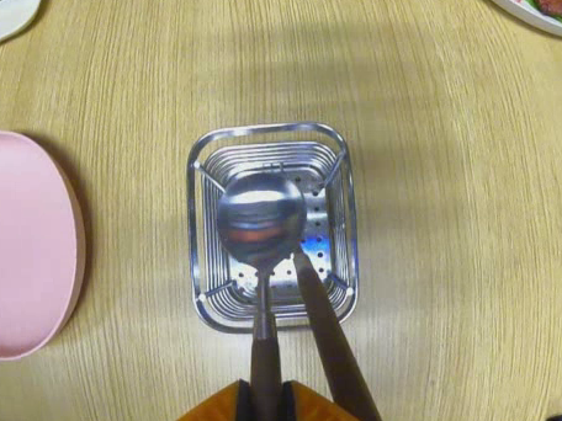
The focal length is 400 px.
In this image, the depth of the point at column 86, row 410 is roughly 26.9 centimeters.
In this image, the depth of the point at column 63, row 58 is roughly 31.2 centimeters.
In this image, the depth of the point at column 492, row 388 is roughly 24.8 centimeters.
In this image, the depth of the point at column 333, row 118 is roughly 28.7 centimeters.
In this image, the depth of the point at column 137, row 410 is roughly 26.6 centimeters.
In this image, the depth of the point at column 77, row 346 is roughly 27.5 centimeters.
